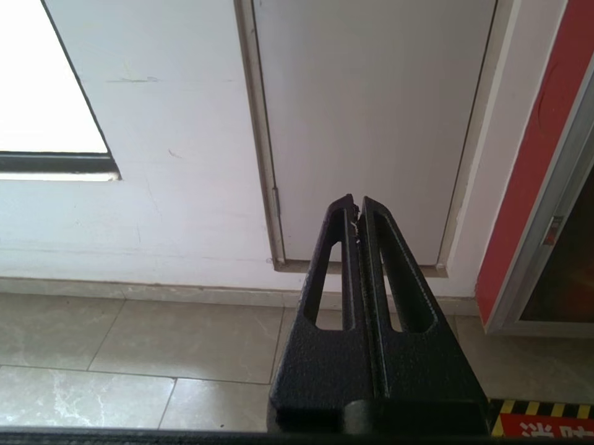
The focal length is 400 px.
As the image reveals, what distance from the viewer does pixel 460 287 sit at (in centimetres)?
129.4

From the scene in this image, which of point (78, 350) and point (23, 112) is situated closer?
point (23, 112)

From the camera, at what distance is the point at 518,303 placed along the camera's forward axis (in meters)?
1.043

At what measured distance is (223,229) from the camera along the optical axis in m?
1.261

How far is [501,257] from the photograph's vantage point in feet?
3.406

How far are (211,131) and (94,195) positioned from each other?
0.459 meters

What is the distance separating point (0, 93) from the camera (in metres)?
1.150

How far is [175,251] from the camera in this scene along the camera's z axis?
135.3 centimetres

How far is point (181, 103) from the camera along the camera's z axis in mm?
1000

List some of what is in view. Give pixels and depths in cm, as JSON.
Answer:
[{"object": "white door", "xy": [370, 123], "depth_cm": 100.0}]

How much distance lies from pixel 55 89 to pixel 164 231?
48.3 cm

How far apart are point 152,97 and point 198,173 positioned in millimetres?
228

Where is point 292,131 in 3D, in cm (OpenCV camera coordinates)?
(-1.1, -23.4, 104.2)

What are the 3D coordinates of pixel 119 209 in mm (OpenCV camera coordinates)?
(-539, -39, 1263)

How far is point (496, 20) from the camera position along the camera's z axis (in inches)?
31.94

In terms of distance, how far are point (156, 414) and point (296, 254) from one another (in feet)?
2.077

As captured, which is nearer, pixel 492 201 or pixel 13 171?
pixel 492 201

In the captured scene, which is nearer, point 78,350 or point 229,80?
point 229,80
